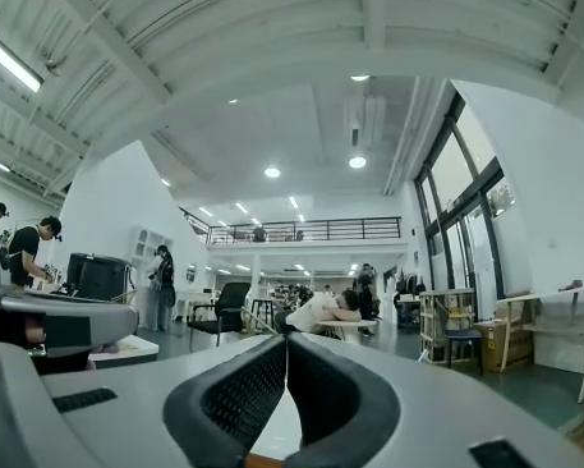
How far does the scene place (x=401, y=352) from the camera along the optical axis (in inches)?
92.44

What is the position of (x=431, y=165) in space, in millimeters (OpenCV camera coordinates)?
(3756, -1857, 4391)

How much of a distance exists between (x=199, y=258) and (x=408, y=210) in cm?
648.2

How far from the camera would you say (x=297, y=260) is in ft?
22.40

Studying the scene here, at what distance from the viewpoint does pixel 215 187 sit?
785.0 cm

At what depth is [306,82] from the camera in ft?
4.06

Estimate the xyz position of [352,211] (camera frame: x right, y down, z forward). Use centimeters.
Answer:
(214.9, -80.6, 668.8)

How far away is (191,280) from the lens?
460.6 cm

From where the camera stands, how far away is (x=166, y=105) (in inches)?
54.47

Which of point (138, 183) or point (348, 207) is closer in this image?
point (138, 183)

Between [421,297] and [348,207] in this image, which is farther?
[348,207]

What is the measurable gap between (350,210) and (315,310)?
5.86 meters

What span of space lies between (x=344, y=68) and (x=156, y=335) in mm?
3991

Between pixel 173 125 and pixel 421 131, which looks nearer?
pixel 421 131

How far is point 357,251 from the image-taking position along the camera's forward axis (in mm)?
6022

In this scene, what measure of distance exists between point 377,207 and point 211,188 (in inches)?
266.38

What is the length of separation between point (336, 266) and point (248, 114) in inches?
233.16

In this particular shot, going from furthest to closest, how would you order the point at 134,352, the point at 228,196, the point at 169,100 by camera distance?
the point at 228,196, the point at 169,100, the point at 134,352

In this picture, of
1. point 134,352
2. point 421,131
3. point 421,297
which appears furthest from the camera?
point 421,131

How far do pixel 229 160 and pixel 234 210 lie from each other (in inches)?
87.89

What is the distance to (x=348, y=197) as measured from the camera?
6905mm

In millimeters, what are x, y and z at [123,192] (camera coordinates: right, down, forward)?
(-3139, -790, 2857)

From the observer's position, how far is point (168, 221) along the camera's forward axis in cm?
402.5
